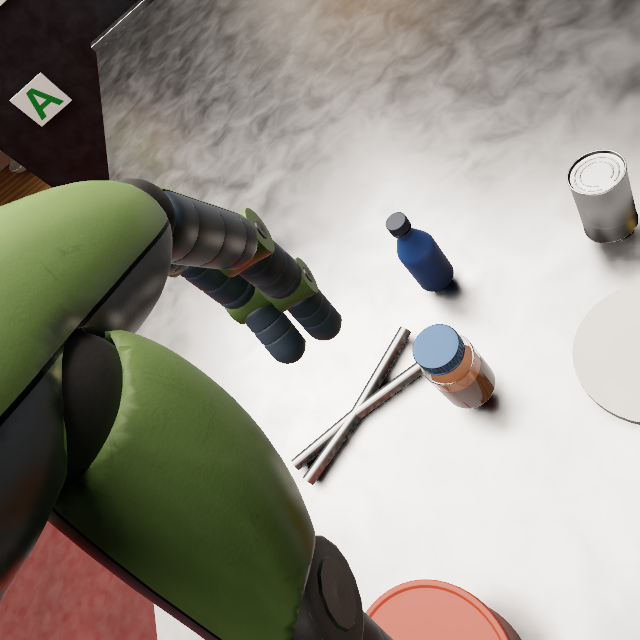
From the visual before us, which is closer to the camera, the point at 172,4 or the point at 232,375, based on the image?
the point at 232,375

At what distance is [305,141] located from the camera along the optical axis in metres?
1.073

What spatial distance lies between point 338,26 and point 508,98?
1.554ft

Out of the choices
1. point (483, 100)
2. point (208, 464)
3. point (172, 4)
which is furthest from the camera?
point (172, 4)

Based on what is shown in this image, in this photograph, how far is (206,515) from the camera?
8.2 centimetres

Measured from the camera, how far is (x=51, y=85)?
189.0cm

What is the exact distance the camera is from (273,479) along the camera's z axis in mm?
92

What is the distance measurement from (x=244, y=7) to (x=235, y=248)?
4.842 ft

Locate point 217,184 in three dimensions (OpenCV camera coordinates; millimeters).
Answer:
(-197, -260, 1157)

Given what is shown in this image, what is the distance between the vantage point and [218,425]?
8.5cm

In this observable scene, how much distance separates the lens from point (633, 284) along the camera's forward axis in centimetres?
65.0

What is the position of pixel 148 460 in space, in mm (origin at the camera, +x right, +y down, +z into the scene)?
(-22, 18, 78)

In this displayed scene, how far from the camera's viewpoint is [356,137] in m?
1.004

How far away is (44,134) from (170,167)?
3.258ft

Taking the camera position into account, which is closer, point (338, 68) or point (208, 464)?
point (208, 464)

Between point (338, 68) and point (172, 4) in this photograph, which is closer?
point (338, 68)

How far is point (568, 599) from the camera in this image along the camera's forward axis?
0.551m

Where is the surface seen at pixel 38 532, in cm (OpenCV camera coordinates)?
(-3.1, 2.4, 6.7)

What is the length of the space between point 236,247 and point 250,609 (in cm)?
9.7

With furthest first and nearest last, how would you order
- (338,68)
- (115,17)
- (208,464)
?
(115,17)
(338,68)
(208,464)

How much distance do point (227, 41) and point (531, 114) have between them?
84.9cm

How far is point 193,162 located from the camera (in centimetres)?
124.0

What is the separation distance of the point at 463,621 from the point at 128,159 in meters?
1.224
